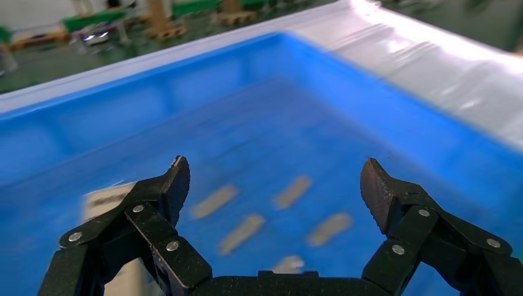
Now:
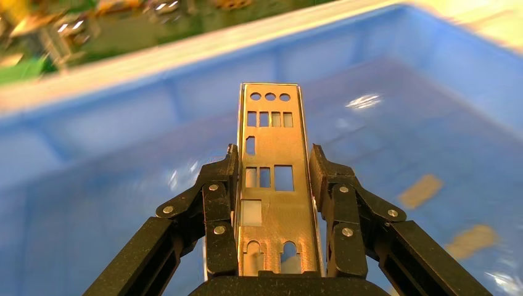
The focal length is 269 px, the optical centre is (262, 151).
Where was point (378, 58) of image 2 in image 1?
[270, 79]
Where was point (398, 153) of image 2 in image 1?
[278, 160]
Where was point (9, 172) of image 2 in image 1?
out of view
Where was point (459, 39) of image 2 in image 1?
[322, 60]
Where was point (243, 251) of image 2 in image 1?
hidden
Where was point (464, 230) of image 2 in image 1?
[326, 220]
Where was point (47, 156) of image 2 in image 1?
out of view
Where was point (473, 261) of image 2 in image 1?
[330, 245]
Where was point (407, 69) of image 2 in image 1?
[294, 87]
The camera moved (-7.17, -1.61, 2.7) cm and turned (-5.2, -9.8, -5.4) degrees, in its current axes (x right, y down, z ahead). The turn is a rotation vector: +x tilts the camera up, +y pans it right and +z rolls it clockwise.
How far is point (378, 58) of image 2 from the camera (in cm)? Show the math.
Match in image 1: (270, 79)
Lens distortion: small
Without the rotation = (270, 79) rotated by (5.2, 9.8, 5.4) degrees = (326, 53)
Disparity in x = 326 - 378 = -52 px
Pixels from centre = 326 - 262 = 64 px
Depth = (focal length * move right - pixels from centre * move ahead) / disparity = (269 * (-7.17) - 64 * 2.7) / (-52) = (-1928.73 - 172.8) / (-52) = -2101.53 / (-52) = 40.4 cm
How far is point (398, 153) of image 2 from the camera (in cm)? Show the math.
Match in image 1: (278, 160)
Lens distortion: small
Without the rotation = (278, 160) rotated by (5.2, 9.8, 5.4) degrees = (325, 139)
Disparity in x = 325 - 398 = -73 px
Pixels from centre = 325 - 262 = 63 px
Depth = (focal length * move right - pixels from centre * move ahead) / disparity = (269 * (-7.17) - 63 * 2.7) / (-73) = (-1928.73 - 170.1) / (-73) = -2098.83 / (-73) = 28.8 cm
